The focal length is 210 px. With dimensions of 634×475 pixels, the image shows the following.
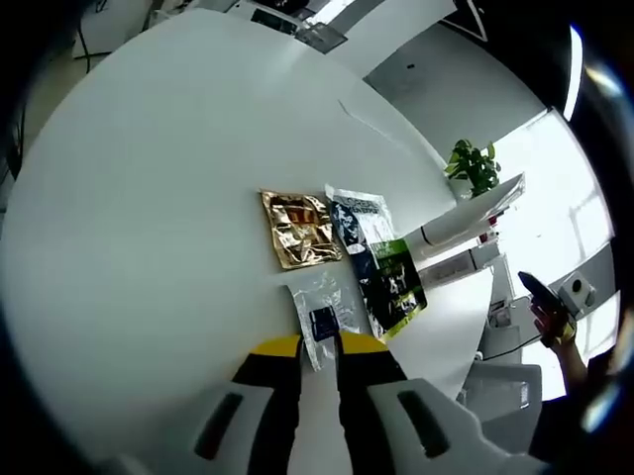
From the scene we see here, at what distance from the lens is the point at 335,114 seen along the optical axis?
0.323 metres

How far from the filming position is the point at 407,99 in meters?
2.407

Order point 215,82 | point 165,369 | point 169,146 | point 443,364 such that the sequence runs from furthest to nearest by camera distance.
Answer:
point 443,364 → point 215,82 → point 169,146 → point 165,369

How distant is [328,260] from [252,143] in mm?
124

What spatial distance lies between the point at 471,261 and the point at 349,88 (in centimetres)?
57.5

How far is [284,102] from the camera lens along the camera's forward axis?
9.35 inches

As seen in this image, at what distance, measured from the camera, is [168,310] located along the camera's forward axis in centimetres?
8.3

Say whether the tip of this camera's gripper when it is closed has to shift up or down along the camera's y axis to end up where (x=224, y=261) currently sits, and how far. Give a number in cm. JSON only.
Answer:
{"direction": "up", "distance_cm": 3.6}

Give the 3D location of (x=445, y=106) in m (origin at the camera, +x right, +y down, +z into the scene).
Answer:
(1.680, -1.773, 2.037)

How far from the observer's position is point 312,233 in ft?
0.547

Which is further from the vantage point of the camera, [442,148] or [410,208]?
[442,148]

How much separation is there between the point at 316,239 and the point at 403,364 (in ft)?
0.509

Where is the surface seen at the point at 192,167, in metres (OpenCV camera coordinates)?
(-0.092, -0.050, 0.124)

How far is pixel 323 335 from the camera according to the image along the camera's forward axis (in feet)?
0.444

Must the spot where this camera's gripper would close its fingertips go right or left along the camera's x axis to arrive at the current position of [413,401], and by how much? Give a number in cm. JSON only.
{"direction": "right", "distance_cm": 3.2}

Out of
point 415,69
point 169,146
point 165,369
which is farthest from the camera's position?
point 415,69

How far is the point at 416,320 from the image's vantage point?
0.217 meters

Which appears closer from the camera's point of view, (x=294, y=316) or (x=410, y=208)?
(x=294, y=316)

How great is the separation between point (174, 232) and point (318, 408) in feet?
0.478

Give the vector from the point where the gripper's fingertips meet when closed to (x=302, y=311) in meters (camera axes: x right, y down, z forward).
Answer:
(-0.010, -0.001, 0.010)

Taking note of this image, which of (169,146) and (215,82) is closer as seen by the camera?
(169,146)

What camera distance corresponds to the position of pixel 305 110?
0.262 meters

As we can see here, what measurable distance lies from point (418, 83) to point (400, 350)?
11.279 feet

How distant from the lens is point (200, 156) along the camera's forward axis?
13.1cm

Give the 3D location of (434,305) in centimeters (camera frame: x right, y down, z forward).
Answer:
(16.6, 9.9, 26.2)

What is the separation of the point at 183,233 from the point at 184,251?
1.2cm

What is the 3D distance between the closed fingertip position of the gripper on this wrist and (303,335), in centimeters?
1.7
